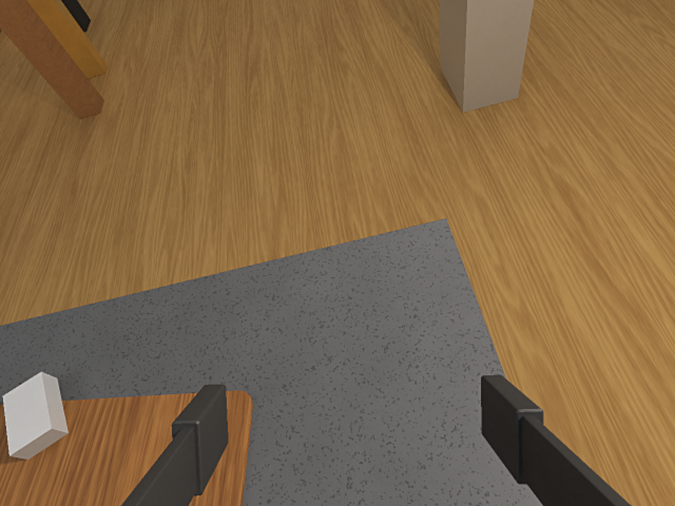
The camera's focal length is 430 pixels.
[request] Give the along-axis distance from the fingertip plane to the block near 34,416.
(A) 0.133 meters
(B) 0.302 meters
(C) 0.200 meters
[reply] C
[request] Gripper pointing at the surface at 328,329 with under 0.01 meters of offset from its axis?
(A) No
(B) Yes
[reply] A
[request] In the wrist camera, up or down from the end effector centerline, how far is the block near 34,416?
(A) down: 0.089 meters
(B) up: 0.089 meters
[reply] A
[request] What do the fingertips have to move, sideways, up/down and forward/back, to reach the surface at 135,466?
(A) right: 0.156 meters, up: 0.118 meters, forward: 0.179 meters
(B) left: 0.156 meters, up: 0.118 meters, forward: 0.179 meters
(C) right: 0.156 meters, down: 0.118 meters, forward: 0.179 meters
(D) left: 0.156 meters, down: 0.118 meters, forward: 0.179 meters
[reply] D
